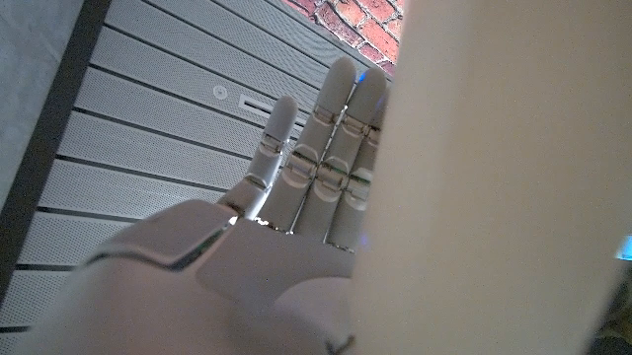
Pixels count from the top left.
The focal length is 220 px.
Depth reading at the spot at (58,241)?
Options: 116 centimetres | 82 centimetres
82 centimetres
